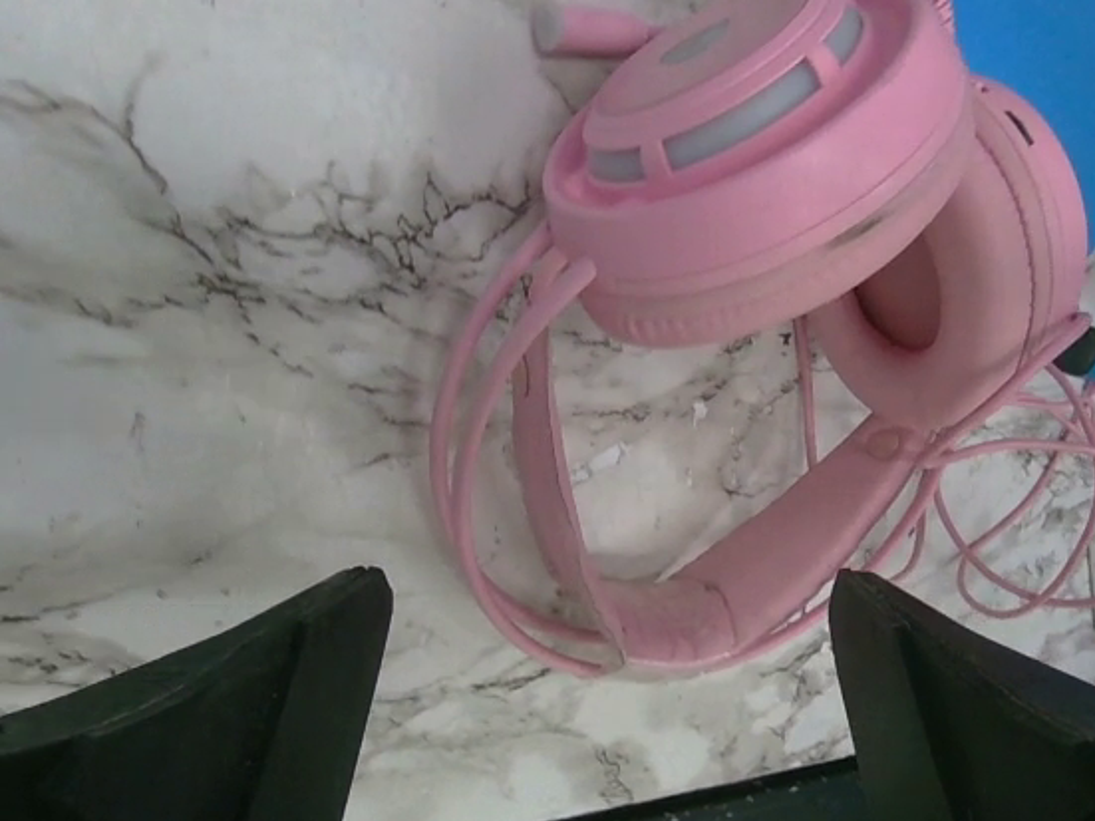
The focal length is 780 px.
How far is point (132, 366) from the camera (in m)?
0.178
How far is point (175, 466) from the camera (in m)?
0.191
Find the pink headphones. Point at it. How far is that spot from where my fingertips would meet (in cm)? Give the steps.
Where the fingertips would meet: at (607, 585), depth ~ 14.9 cm
Pink headphones: at (783, 160), depth ~ 14.8 cm
Forward = object depth - fingertip depth = 14.8 - 14.9 = -0.1 cm
Right of the fingertips ~ 3.4 cm
Down from the fingertips ~ -8.1 cm
Straight-line distance = sqrt(forward**2 + right**2 + down**2) = sqrt((-0.1)**2 + 3.4**2 + (-8.1)**2) = 8.8 cm
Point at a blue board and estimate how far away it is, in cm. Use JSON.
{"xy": [1094, 60], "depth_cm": 32.6}
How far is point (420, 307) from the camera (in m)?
0.213
